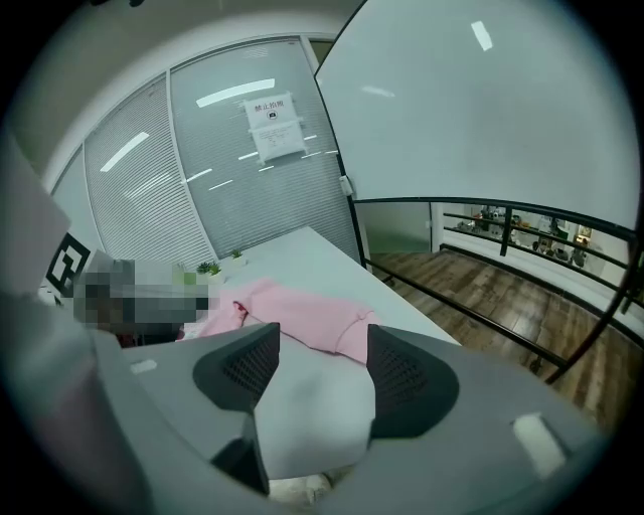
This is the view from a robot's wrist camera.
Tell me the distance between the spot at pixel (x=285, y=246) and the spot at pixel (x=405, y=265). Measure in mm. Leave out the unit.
1393
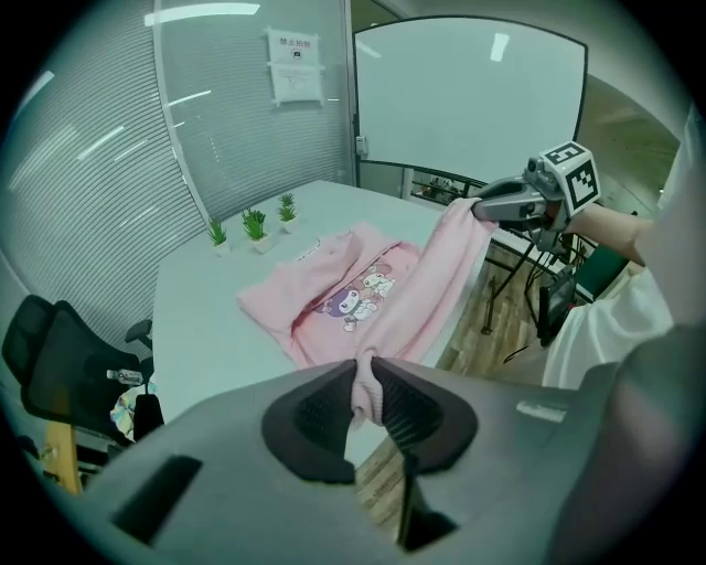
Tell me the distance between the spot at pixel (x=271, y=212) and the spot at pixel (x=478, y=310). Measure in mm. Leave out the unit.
1480
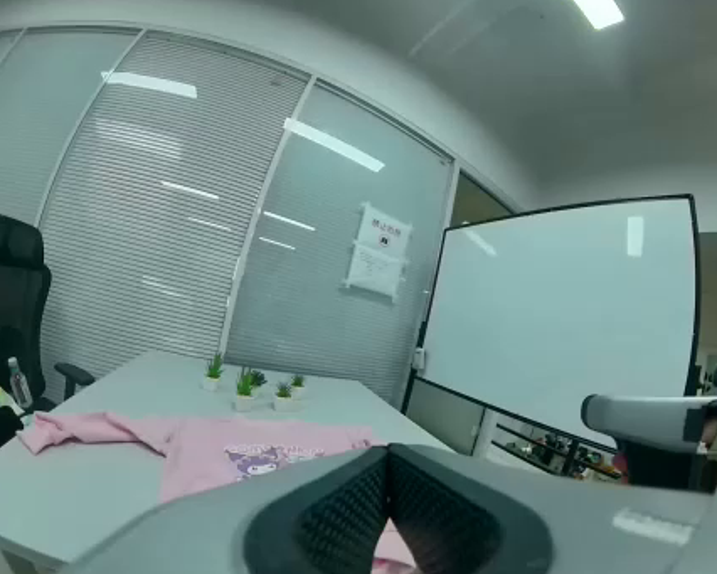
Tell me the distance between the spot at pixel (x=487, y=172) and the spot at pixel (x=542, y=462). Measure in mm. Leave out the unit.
2584
